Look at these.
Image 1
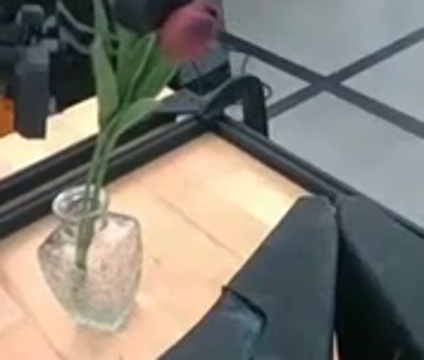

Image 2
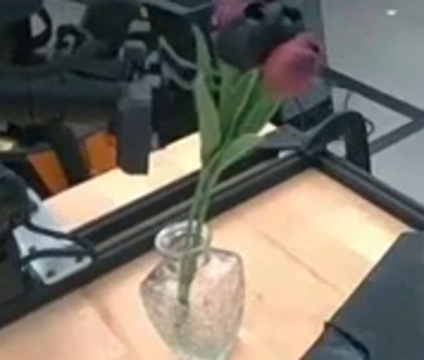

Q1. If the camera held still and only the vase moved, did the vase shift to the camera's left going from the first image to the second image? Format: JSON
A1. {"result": "no"}

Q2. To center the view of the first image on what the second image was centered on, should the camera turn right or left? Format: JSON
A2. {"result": "left"}

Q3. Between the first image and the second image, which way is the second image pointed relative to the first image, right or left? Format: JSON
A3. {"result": "left"}

